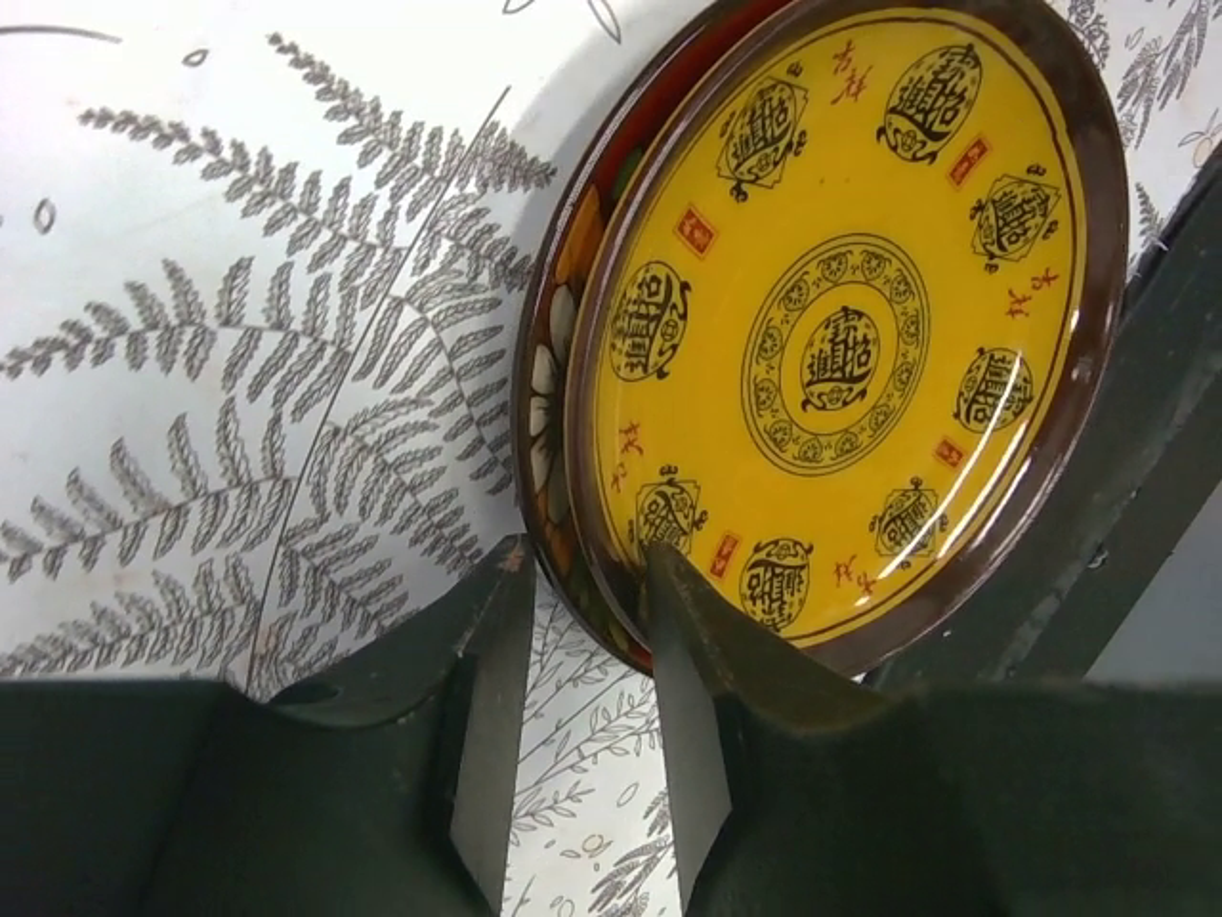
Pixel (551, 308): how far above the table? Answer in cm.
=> 1.9 centimeters
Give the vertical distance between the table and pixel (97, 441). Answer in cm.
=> 0.0 centimeters
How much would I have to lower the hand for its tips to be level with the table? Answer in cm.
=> 1.6 centimeters
